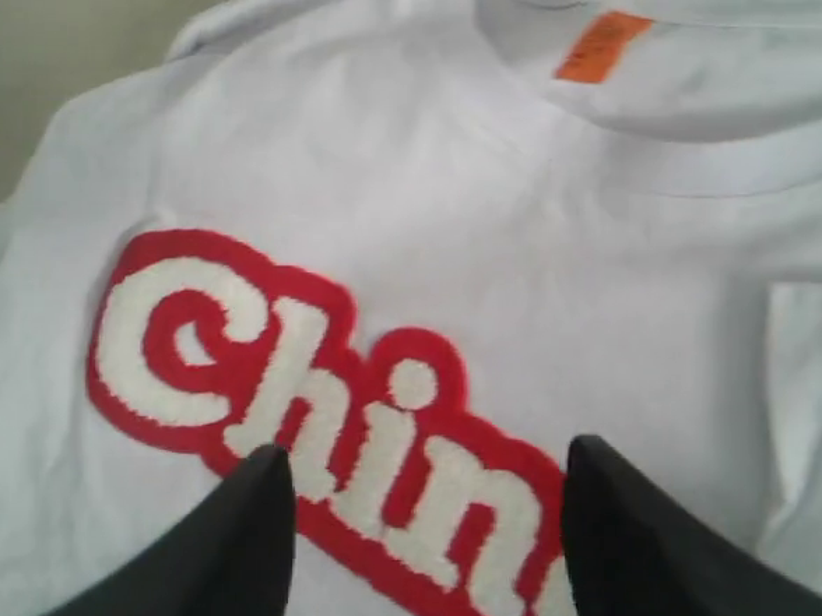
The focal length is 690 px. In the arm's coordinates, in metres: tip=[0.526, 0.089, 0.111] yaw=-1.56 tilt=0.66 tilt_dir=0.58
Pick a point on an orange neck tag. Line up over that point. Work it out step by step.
Orange neck tag: pixel (603, 46)
Spot straight below the gripper: (553, 474)
Gap right in the image ≈ 0.021 m
Gap up in the image ≈ 0.136 m
Image right, in the arm's axes = (cos(yaw), sin(yaw)) = (cos(-1.56), sin(-1.56)) = (0.011, -1.000)
Image up, in the arm's axes = (-sin(yaw), cos(yaw)) = (1.000, 0.011)
Move = gap right · image right + gap up · image up = 0.021 · (0.011, -1.000) + 0.136 · (1.000, 0.011) = (0.136, -0.020) m
Target = tip + move = (0.526, 0.089) + (0.136, -0.020) = (0.662, 0.069) m
Length of the move = √(0.136² + (-0.020)²) = 0.137 m
Lined up already (within 0.02 m)? 0.137 ≥ 0.02, so no
